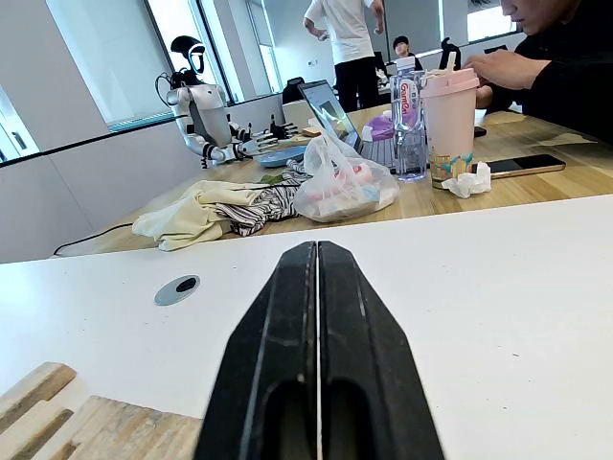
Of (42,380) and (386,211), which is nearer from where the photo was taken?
(42,380)

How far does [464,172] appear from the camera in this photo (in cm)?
48.8

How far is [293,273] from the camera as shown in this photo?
0.075 metres

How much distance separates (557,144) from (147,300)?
2.576 feet

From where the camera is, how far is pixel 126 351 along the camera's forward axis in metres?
0.315

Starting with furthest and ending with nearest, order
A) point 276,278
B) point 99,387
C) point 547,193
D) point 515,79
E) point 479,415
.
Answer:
point 515,79, point 547,193, point 99,387, point 479,415, point 276,278

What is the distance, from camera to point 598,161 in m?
0.472

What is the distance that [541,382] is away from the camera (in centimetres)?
19.2

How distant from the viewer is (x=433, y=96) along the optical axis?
45.2 centimetres

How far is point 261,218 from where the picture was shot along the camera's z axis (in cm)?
55.7

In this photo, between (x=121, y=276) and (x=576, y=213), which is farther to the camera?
(x=121, y=276)

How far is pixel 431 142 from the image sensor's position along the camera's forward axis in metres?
0.487

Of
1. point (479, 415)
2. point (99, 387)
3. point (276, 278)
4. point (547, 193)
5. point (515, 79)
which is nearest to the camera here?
point (276, 278)

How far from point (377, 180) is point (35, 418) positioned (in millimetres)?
531

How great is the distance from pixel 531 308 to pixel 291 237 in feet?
1.040

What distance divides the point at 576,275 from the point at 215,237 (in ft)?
1.651

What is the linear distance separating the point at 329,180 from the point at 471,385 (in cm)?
37.5

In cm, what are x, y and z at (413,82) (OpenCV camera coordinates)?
(17.7, -27.4, 51.1)

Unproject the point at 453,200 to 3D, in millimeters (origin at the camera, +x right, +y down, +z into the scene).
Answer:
(231, -63, 476)

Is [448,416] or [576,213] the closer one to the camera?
[448,416]

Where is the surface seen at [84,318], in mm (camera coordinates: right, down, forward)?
(-308, 107, 394)

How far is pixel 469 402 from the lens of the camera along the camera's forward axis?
0.629 feet

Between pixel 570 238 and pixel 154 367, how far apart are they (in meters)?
0.456
